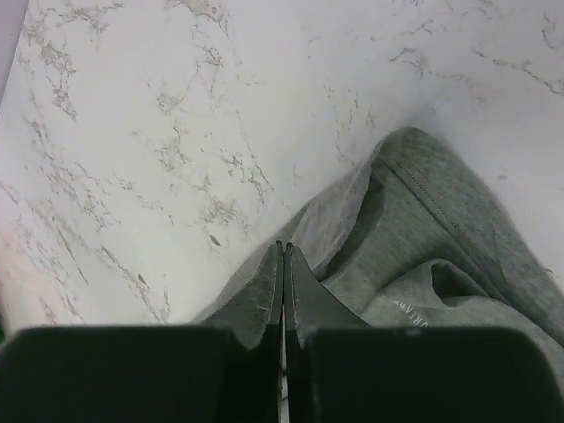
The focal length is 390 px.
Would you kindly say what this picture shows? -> The picture shows a black gripper over a folded, crumpled grey cloth on a pale, mottled surface.
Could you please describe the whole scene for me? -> A crumpled piece of grey fabric with some printed lettering lies on a pale surface with darker, marble-like speckles. A black gripper reaches in from the bottom of the view, with its narrow tips close to the fabric.
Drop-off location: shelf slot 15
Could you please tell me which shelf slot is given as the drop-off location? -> The drop-off location is shelf slot 15.
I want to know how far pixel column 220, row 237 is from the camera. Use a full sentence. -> Seen from the camera, pixel column 220, row 237 lies at a depth of 32.5 centimeters.
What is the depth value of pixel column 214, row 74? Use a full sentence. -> The camera is separated from pixel column 214, row 74 by 29.0 centimeters.
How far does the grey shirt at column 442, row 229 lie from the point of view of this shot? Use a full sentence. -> The grey shirt at column 442, row 229 lies at roughly 21.6 centimeters from the camera.
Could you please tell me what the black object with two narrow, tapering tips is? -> It is the gripper of the robot or hand-held device.
